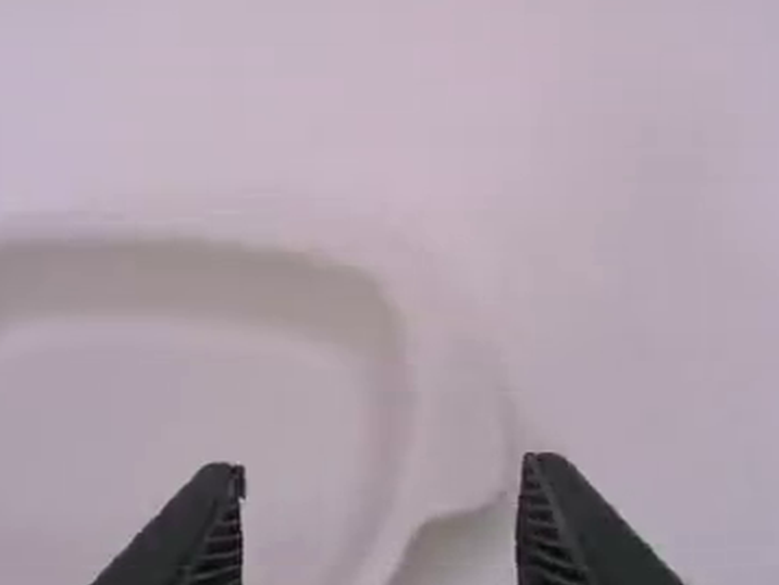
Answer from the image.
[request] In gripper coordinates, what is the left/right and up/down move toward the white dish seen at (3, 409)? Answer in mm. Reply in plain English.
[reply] In the tool frame, pointing the fingers straight at the white dish seen at (3, 409) calls for a shift of 134 mm to the left and 125 mm down.
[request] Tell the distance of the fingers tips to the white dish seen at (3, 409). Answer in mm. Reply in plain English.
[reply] Right now, the white dish seen at (3, 409) is 245 mm from the gripper tips.
